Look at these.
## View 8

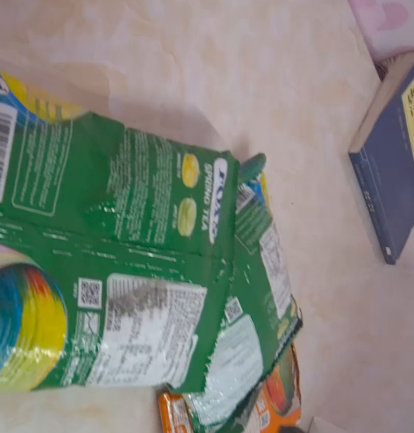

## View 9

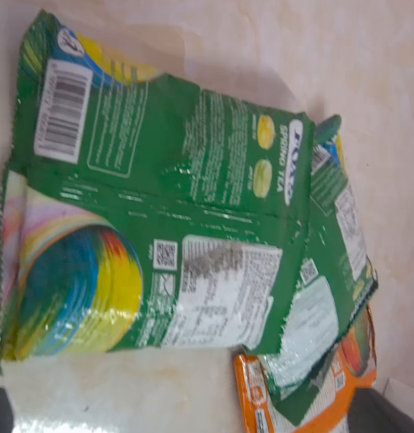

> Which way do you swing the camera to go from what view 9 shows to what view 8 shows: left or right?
right
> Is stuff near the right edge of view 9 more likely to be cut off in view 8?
no
